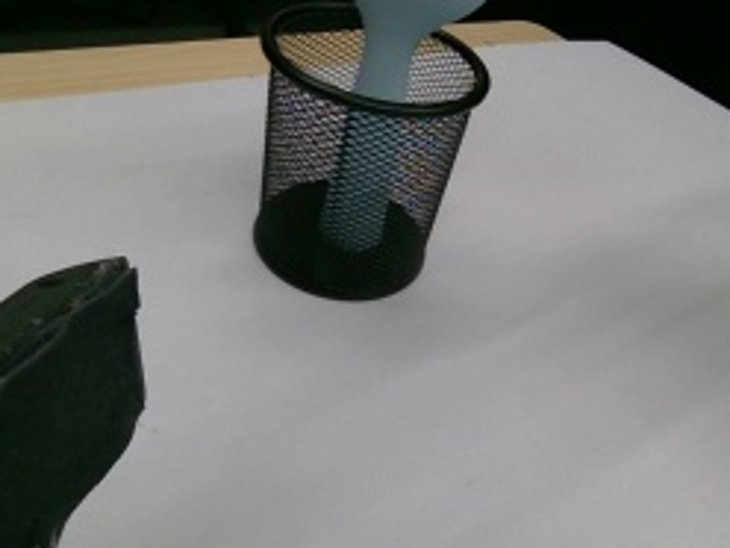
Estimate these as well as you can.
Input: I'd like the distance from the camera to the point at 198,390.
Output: 23.8 centimeters
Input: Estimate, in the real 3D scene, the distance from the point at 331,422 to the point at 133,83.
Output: 29.9 centimeters
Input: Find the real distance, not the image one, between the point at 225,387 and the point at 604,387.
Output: 16.1 centimeters
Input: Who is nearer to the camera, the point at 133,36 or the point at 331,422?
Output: the point at 331,422
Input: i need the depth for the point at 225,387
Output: 24.1 centimeters
